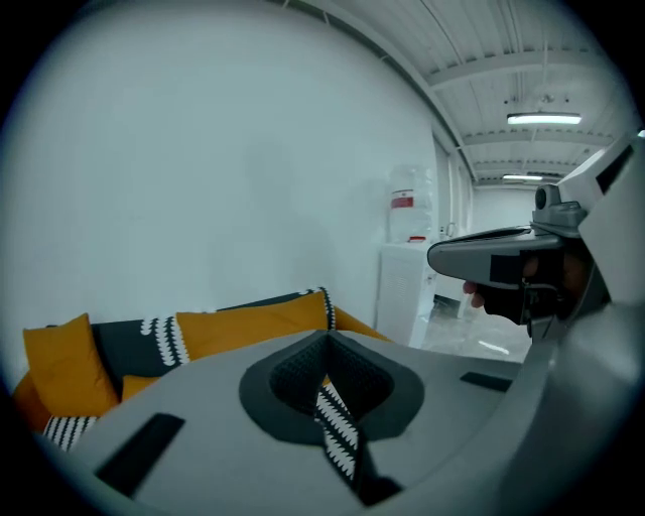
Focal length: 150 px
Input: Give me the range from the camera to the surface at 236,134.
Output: 44.3 cm.
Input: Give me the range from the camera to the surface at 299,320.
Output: 50.2 cm.
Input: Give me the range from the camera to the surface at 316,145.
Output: 63.3 cm.
